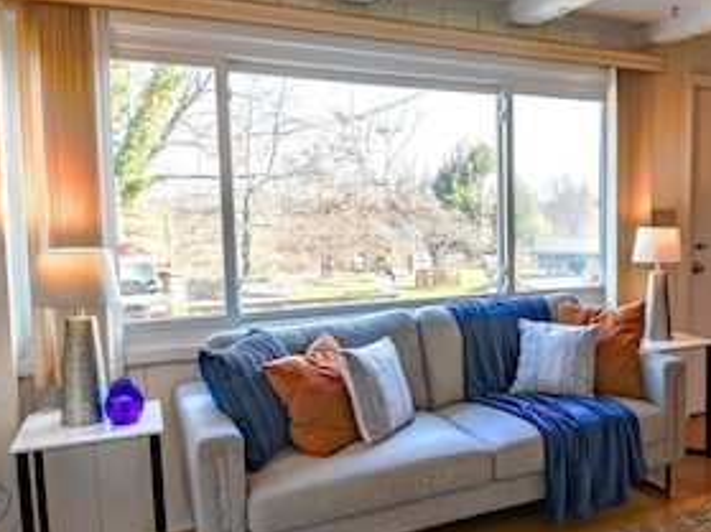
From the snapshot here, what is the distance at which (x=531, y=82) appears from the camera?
140 inches

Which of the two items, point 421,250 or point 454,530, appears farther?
point 421,250

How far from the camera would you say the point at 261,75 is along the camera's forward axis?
3220 millimetres

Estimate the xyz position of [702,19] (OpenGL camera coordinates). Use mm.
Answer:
(1699, 1232, -3142)

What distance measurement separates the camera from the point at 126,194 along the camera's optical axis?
3106mm

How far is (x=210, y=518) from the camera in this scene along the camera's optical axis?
240cm

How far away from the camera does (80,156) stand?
9.57ft

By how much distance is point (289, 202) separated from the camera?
10.8 ft

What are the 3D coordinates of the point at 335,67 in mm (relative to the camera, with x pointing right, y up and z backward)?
(-59, 898, -3283)

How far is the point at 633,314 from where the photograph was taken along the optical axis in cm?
310

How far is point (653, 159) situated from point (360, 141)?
1646 millimetres

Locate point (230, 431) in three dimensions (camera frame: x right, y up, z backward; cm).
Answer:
(-37, -54, -243)

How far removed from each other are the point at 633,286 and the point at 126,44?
105 inches

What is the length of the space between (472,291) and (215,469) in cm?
168

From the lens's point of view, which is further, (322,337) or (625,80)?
(625,80)

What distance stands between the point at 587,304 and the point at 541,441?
1350 mm

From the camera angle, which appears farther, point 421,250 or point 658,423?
point 421,250

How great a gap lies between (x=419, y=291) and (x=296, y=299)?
23.3 inches

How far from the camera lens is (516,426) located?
2703mm

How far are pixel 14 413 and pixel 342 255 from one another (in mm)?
1366

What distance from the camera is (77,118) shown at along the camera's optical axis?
2900mm
